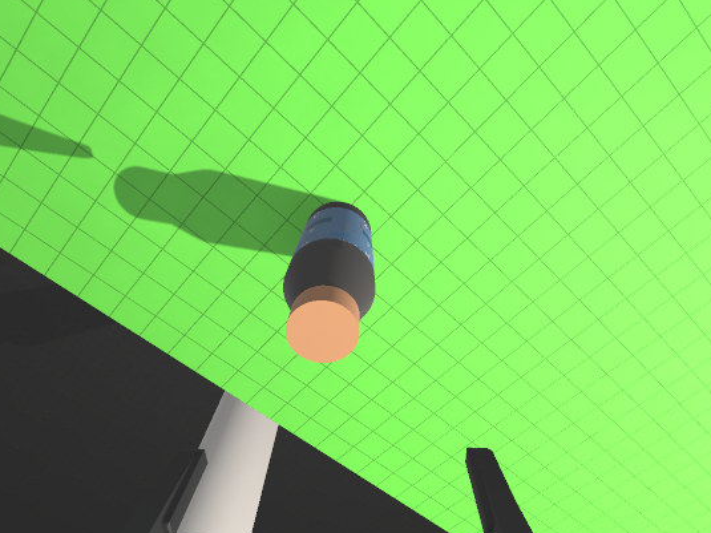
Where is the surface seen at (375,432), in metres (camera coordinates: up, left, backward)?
(-0.146, -0.018, -0.346)

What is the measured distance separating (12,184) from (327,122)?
209mm

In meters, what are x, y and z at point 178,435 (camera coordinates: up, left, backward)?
(-0.604, 0.633, -1.435)

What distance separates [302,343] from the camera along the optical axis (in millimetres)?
162

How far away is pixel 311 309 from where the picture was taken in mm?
155

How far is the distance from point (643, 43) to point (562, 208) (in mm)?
103

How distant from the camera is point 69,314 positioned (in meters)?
1.23

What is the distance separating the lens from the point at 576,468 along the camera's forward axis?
1.192 ft

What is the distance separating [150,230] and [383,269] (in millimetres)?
163

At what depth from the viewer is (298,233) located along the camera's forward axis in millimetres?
272

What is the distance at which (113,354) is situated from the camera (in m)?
1.29

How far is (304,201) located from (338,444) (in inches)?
8.77

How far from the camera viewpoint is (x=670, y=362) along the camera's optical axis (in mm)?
313

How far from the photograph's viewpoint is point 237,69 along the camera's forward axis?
0.23 metres
